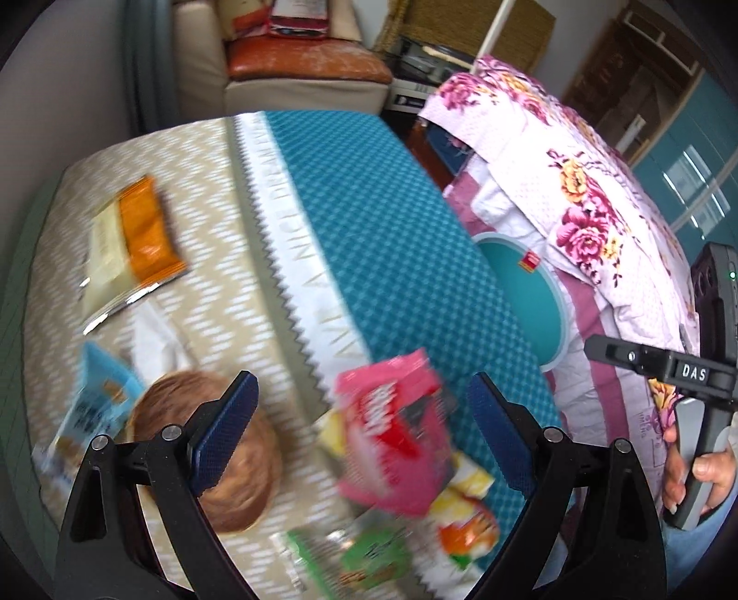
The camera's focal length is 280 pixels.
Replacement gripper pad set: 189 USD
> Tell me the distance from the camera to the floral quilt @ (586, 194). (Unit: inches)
15.4 in
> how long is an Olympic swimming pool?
50 metres
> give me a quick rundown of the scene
A cloth-covered table holds several colourful snack packets and a round brown object. Behind it are a beige seat with an orange-brown cushion, a floral quilt and a teal bin. A hand holding a black device shows at the edge of the frame.
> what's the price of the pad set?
The pad set costs 189 USD.
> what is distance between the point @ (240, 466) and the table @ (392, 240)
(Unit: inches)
9.5 in
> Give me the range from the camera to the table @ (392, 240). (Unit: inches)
11.1 in
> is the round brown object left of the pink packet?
Yes, the round brown object is to the left of the pink packet.
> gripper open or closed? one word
Open
